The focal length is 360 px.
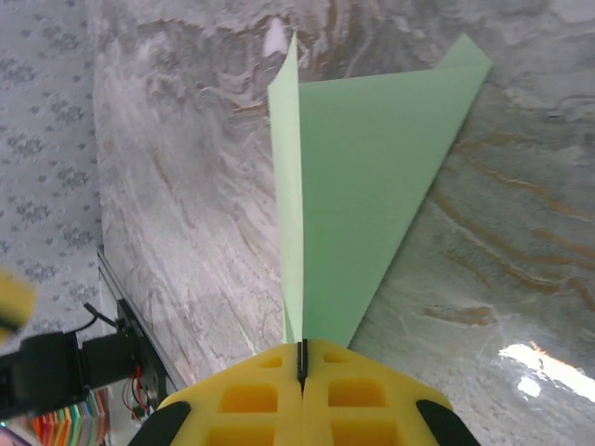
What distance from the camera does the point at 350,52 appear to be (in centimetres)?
14.1

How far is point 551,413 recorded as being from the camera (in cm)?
9.8

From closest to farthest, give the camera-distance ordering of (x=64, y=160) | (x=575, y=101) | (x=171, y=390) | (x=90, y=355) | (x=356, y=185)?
(x=575, y=101)
(x=356, y=185)
(x=171, y=390)
(x=90, y=355)
(x=64, y=160)

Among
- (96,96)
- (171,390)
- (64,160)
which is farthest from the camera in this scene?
(64,160)

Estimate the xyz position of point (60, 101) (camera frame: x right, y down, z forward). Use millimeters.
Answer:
(-409, -210, 618)

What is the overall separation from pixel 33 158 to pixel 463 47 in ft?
2.358

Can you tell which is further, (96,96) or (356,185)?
(96,96)

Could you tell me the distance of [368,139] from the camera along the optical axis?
0.127 meters

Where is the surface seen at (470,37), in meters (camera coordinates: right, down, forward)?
(0.050, -0.054, 0.104)

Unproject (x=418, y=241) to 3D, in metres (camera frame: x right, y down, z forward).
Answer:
(0.042, 0.006, 0.126)

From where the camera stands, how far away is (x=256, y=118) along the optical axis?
0.200 metres

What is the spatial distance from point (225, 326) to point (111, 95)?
37.6cm

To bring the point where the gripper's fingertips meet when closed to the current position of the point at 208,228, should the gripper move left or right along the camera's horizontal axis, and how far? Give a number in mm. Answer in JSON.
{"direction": "left", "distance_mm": 67}

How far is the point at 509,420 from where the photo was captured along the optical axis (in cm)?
10.7

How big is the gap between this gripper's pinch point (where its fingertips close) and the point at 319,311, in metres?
0.056

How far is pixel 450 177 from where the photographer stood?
114 mm

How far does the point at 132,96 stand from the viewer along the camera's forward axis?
39.4 centimetres

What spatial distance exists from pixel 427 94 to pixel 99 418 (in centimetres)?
96.0

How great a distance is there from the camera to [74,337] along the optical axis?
1.426 feet

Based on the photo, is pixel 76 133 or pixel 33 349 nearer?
pixel 33 349

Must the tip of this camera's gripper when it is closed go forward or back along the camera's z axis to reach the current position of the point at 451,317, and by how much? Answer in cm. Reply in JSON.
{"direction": "forward", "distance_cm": 2.5}

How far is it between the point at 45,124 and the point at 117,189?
0.242 m

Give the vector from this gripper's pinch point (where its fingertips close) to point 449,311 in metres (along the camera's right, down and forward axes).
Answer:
(0.049, -0.006, 0.026)

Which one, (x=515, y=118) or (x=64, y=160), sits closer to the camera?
(x=515, y=118)

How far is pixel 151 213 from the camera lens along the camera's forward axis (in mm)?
385

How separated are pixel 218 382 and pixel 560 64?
4.21 inches

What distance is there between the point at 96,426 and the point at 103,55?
2.511 ft
